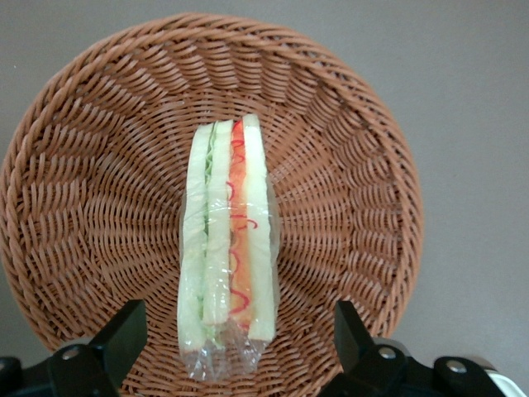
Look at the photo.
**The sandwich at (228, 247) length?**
15.6 cm

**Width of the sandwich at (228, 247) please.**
5.4 cm

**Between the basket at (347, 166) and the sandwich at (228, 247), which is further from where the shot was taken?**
The basket

